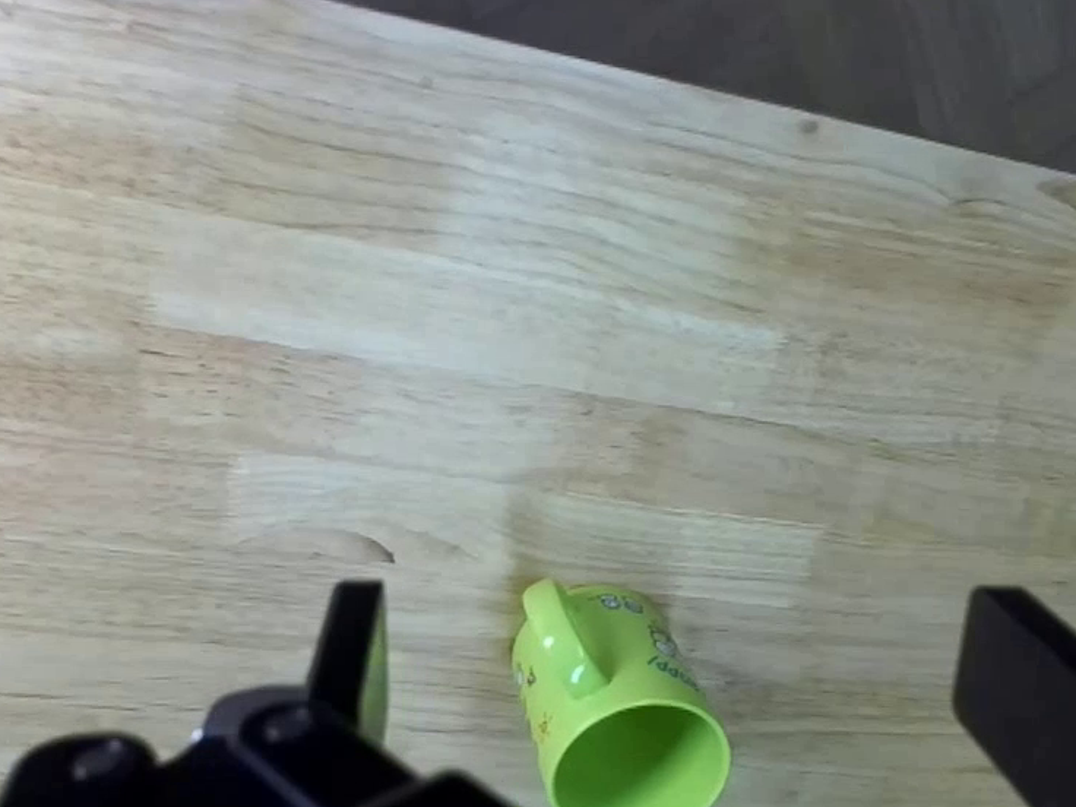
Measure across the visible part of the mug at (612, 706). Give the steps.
Physical size ≈ 8.0 cm
Opposite edges: (529, 730), (698, 683)
Size in pixels = √((698 - 529)² + (730 - 683)²) = 175 px
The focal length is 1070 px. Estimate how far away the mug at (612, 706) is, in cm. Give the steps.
Depth = focal length · physical size / size in pixels = 1070 · 8.0 / 175 = 48.9 cm
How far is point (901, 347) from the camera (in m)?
0.509
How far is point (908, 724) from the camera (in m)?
0.628
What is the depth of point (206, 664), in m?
0.533
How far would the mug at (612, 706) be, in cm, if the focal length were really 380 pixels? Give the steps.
Depth = focal length · physical size / size in pixels = 380 · 8.0 / 175 = 17.4 cm
